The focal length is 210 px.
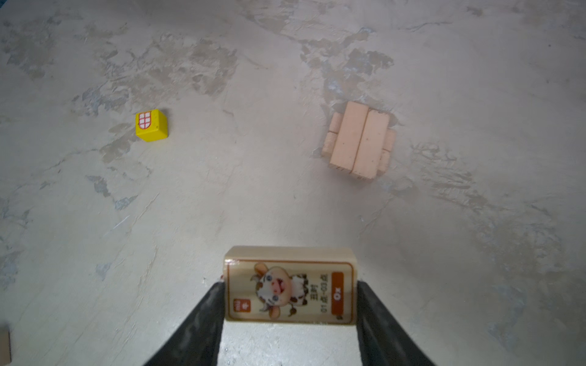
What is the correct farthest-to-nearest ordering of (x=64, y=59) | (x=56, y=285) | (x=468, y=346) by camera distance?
(x=64, y=59)
(x=56, y=285)
(x=468, y=346)

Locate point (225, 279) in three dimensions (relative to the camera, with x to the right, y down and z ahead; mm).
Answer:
(-28, 42, 92)

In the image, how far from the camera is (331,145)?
240 mm

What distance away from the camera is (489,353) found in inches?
7.73

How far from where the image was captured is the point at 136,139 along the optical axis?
26.8 cm

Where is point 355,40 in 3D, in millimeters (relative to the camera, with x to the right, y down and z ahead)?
(94, -186, 295)

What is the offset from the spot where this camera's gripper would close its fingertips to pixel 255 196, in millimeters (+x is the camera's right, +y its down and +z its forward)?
(-39, -32, 149)

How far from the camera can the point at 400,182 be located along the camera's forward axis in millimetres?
241

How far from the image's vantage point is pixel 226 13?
317 millimetres

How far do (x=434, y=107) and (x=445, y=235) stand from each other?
14.9cm

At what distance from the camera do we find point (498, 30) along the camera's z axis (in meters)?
0.290

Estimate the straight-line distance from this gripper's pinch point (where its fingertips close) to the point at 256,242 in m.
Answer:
0.141

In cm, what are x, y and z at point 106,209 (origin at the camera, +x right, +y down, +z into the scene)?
(-21.8, 3.3, 24.6)

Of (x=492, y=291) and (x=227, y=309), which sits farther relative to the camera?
(x=492, y=291)

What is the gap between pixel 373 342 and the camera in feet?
0.218

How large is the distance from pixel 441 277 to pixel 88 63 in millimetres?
528

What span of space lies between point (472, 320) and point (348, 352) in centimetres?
12.6

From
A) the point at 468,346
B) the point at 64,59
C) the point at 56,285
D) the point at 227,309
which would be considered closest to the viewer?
the point at 227,309

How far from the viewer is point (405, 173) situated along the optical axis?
0.244 metres

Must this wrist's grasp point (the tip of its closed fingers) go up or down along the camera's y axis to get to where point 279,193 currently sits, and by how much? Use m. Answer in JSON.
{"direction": "up", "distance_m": 0.036}

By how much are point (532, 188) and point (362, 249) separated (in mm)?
206

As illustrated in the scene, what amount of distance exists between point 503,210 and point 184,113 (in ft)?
1.301

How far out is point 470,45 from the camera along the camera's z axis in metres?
0.285

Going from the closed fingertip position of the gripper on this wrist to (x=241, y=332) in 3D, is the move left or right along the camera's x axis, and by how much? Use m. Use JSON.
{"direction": "left", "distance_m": 0.047}

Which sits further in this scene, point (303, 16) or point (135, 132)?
point (303, 16)

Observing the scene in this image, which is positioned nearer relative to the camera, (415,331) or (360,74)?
(415,331)

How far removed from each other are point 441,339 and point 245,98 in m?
0.331
